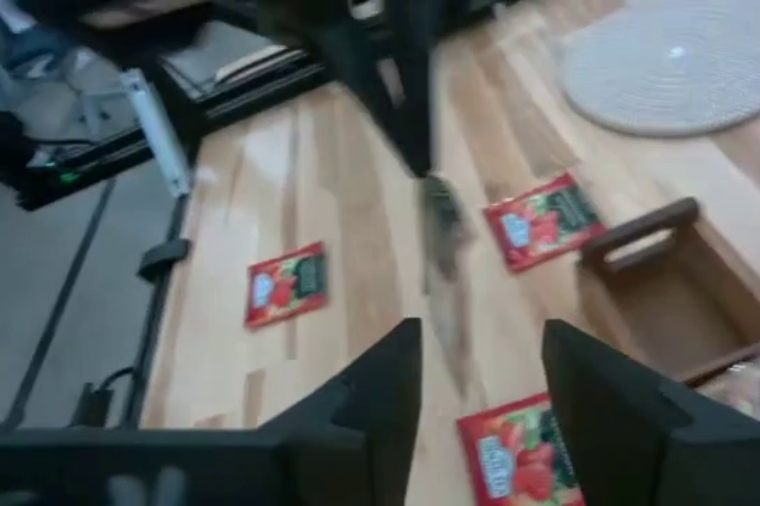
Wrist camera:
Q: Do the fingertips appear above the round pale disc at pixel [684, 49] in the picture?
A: no
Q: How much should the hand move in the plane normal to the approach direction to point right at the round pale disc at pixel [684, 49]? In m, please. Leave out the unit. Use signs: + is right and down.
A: [0.204, -0.086]
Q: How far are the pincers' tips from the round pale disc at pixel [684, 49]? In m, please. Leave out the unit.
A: 0.408
